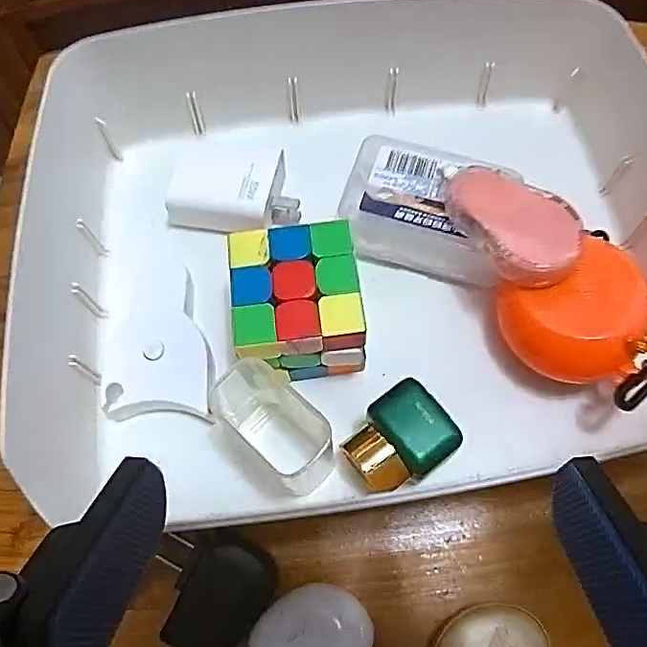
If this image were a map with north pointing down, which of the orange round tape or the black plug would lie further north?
The black plug

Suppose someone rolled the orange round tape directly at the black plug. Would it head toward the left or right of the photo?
Left

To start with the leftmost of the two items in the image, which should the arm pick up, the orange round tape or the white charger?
The white charger

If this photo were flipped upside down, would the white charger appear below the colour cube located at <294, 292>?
Yes

